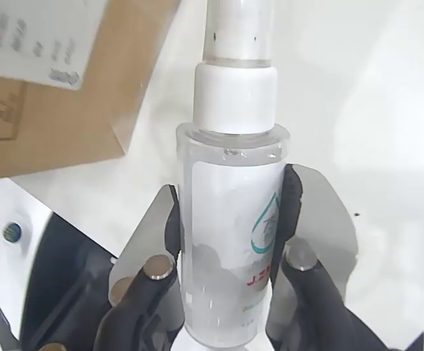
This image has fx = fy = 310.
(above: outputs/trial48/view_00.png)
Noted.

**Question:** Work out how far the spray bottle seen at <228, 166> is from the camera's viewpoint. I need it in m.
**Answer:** About 0.099 metres

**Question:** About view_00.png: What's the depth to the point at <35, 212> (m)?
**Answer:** About 0.683 metres

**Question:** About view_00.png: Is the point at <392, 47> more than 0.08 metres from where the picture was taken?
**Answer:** Yes

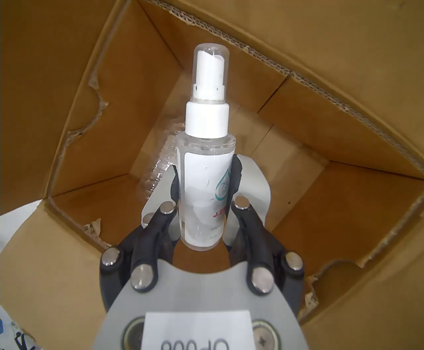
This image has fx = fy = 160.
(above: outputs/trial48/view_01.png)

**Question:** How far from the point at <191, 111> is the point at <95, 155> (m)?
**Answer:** About 0.166 metres

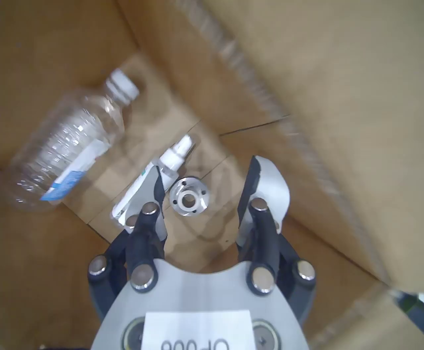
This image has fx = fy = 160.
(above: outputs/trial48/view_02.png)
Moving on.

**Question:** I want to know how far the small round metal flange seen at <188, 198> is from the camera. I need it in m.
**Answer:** About 0.221 metres

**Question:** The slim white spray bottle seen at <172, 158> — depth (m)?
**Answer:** About 0.190 metres

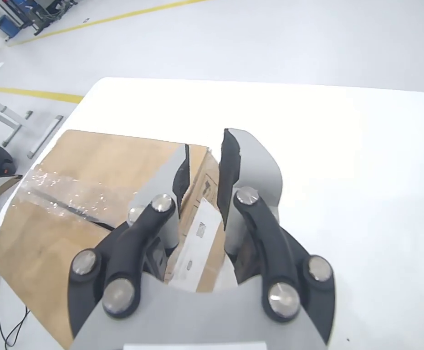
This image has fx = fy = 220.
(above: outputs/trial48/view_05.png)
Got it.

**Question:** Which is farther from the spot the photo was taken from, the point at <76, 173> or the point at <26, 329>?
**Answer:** The point at <26, 329>

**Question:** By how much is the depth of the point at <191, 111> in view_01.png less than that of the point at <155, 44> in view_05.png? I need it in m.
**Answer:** 1.870 metres

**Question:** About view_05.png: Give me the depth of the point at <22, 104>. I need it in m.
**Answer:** About 2.501 metres

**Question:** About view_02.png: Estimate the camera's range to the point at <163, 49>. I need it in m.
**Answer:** About 0.124 metres

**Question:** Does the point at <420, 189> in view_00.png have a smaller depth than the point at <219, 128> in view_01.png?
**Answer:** No

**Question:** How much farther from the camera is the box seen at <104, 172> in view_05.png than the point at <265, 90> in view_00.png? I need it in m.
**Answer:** 0.203 metres

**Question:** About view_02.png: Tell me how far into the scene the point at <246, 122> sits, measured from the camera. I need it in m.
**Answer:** About 0.104 metres

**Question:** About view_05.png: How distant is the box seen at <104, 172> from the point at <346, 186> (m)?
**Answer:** About 0.352 metres

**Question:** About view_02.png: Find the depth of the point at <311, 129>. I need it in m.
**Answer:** About 0.068 metres

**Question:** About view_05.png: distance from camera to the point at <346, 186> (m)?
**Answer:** About 0.328 metres

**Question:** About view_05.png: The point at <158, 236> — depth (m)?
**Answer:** About 0.081 metres

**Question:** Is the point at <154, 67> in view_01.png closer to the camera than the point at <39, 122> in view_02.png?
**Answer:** No

